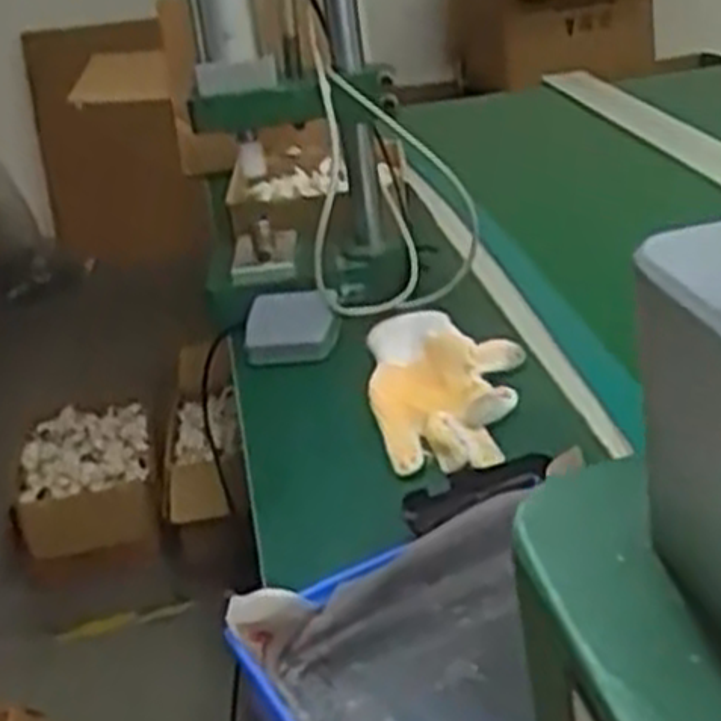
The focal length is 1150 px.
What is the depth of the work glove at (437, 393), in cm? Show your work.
Endpoints: (444, 313), (444, 473)
Actual span: about 12.2 cm
Span in pixels = 473 - 313 = 160 px
Distance from the camera = focal length * actual span / span in pixels = 1150 * 12.2 / 160 = 87.7 cm
